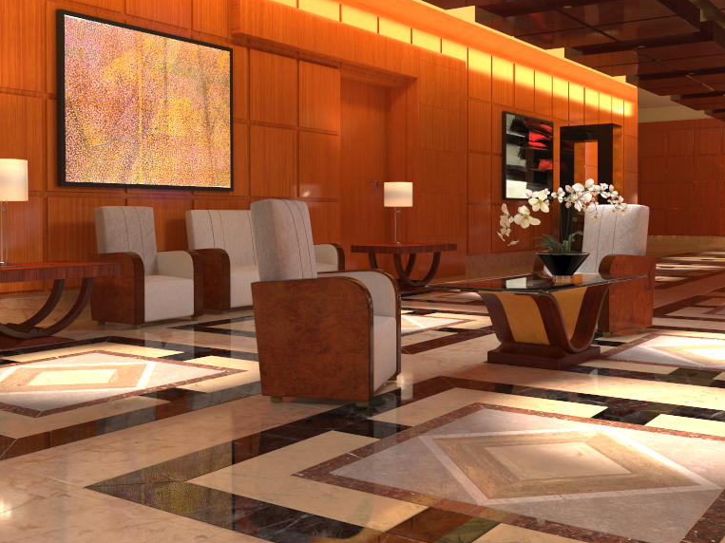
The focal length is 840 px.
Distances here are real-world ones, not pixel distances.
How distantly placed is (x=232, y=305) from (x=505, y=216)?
314 centimetres

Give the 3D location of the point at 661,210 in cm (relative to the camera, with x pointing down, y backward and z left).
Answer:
(-187, -2548, -915)

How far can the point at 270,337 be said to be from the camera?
3.94 m

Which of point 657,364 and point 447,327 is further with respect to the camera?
point 447,327

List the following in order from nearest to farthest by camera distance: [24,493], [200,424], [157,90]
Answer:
[24,493] < [200,424] < [157,90]

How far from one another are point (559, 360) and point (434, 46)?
7.93 meters

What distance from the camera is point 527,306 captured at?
4.86 m

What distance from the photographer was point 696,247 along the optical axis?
74.4 ft

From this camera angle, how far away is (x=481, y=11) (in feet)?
33.5

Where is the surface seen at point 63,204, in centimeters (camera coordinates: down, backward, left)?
(-56, -704, 249)

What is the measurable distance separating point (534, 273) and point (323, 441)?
2708 millimetres

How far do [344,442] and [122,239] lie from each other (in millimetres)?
4211

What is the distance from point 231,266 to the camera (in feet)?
26.7

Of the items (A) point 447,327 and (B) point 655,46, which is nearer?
(A) point 447,327

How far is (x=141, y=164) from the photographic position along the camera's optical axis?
7609 mm

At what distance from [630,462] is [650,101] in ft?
75.1

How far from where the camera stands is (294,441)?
333 cm

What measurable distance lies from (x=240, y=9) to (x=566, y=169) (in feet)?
27.4

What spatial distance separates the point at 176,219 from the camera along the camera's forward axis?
26.4 feet

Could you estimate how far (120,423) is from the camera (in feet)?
11.9

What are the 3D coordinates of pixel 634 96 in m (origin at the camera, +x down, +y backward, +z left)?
(-4.05, -19.16, -6.28)

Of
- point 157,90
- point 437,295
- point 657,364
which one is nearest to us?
point 657,364

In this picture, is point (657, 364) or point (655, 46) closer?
point (657, 364)
